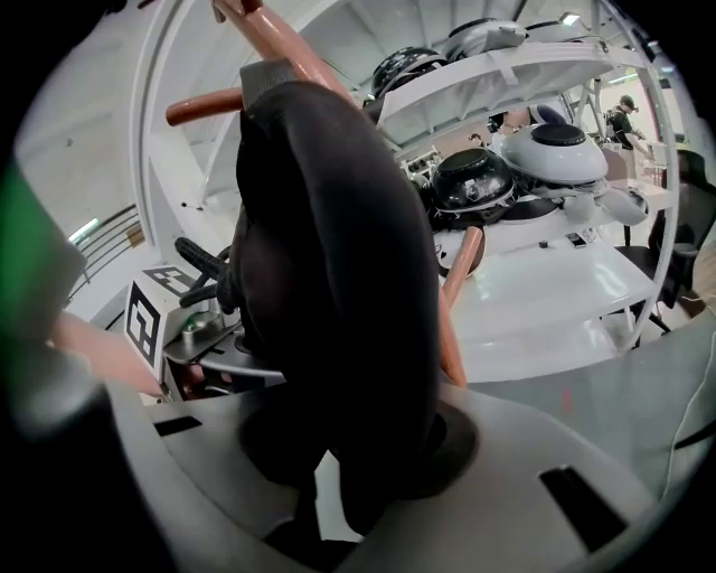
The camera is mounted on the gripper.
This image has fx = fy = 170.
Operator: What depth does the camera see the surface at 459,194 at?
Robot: about 0.454 meters
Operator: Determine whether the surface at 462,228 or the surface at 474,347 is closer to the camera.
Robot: the surface at 462,228
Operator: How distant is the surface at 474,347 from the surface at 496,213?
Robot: about 0.579 meters
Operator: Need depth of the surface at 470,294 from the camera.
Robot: about 0.889 meters
